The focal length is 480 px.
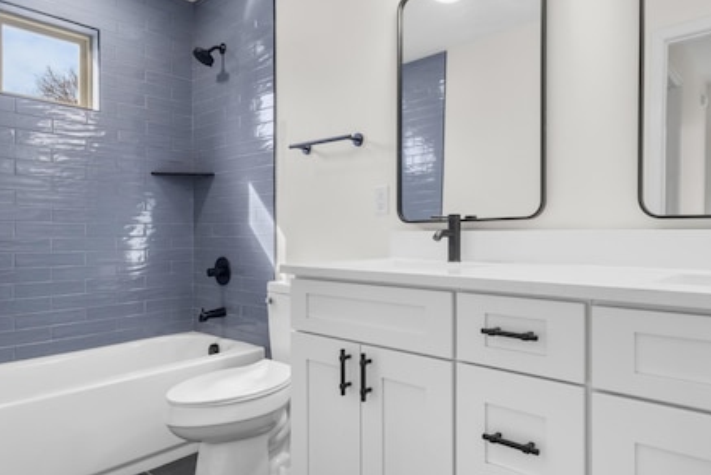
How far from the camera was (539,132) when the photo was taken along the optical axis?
155cm

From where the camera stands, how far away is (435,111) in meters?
1.85

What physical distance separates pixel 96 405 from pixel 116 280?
0.92 m

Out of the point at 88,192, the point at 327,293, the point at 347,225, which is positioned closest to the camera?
the point at 327,293

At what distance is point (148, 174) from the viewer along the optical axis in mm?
3006

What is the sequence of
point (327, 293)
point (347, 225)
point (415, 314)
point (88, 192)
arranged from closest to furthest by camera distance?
point (415, 314), point (327, 293), point (347, 225), point (88, 192)

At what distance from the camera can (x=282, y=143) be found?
8.44 feet

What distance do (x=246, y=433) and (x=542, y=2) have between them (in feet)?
6.06

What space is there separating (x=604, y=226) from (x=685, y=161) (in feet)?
0.92

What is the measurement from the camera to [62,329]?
268 centimetres

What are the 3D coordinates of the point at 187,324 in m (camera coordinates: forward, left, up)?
(3.15, 1.04, -0.55)

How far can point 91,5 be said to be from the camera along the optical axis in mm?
2788

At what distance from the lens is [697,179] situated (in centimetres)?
125

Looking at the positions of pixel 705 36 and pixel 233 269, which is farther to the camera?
pixel 233 269

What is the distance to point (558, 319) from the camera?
975 millimetres

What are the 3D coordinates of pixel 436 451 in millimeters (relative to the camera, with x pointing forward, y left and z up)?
(1180, -204, -527)

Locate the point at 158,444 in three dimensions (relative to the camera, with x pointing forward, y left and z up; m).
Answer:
(2.29, 0.88, -0.94)

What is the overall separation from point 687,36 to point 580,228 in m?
0.61

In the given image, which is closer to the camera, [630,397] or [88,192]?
[630,397]

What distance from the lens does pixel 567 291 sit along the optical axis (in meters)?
0.95

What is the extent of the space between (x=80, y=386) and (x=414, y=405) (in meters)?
1.54

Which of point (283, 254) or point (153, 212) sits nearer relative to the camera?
point (283, 254)

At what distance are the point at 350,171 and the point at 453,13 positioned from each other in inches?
30.7
